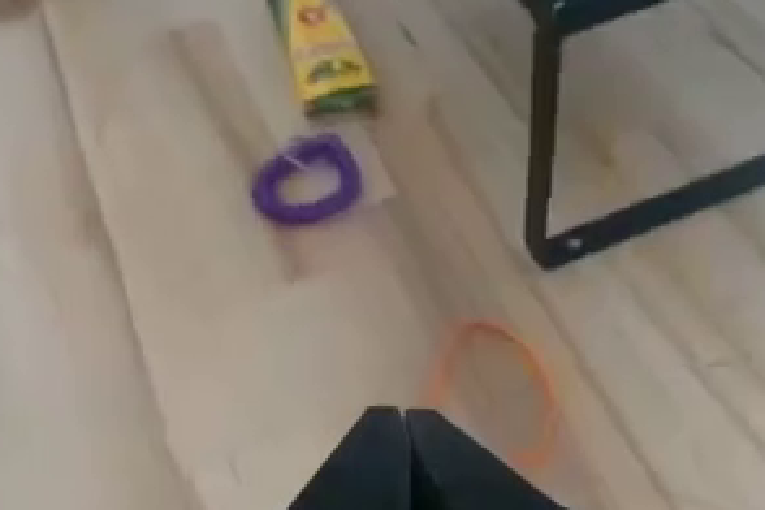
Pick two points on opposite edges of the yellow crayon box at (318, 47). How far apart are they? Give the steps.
Actual span ≈ 3.8 cm
Endpoints: (284, 57), (355, 38)
Span in pixels = √((355 − 284)² + (57 − 38)²) = 73 px
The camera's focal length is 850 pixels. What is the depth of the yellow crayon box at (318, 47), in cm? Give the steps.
Depth = focal length × actual span ÷ span in pixels = 850 × 3.8 ÷ 73 = 44.2 cm
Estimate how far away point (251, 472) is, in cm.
32.6
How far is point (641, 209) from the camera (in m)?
0.37
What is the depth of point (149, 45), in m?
0.48
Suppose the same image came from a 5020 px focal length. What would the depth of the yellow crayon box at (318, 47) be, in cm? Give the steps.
Depth = focal length × actual span ÷ span in pixels = 5020 × 3.8 ÷ 73 = 261.3 cm
